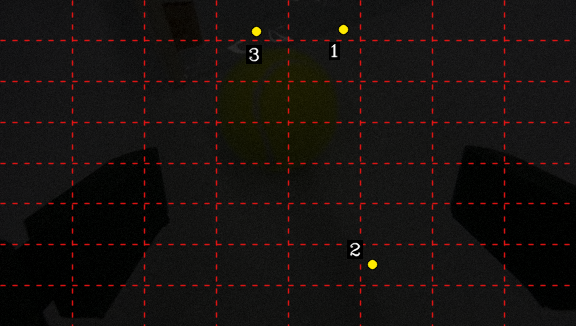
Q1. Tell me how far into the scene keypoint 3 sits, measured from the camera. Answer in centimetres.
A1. The camera is 23.4 centimeters from keypoint 3.

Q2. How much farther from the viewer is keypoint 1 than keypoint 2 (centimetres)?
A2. Estimated 7.2 centimeters.

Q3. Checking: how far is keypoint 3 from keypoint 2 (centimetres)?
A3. 19.0 centimeters

